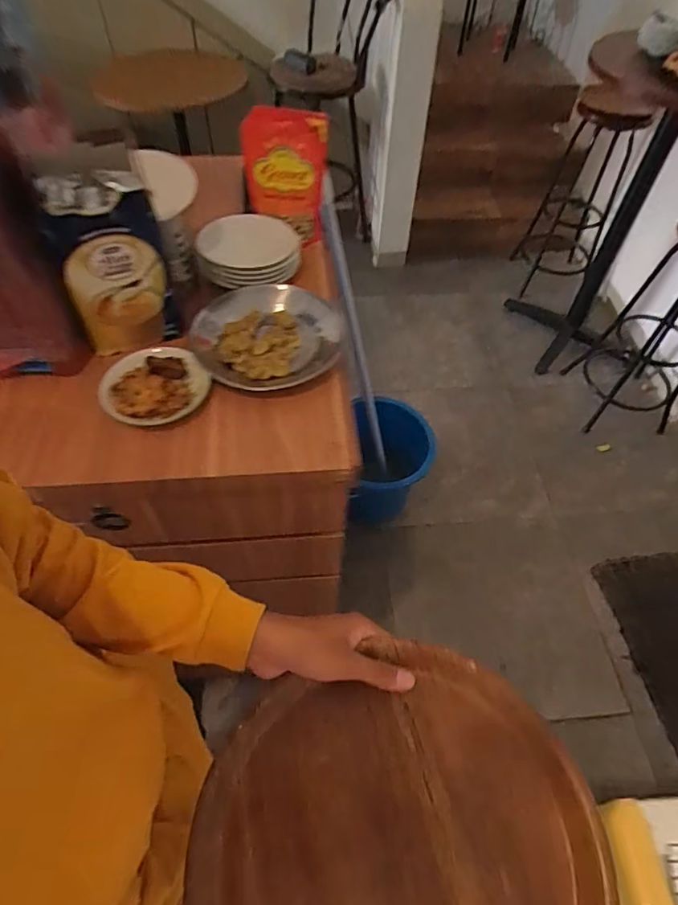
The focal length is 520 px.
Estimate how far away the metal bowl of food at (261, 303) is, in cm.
74.3
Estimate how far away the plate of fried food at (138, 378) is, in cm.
67.5
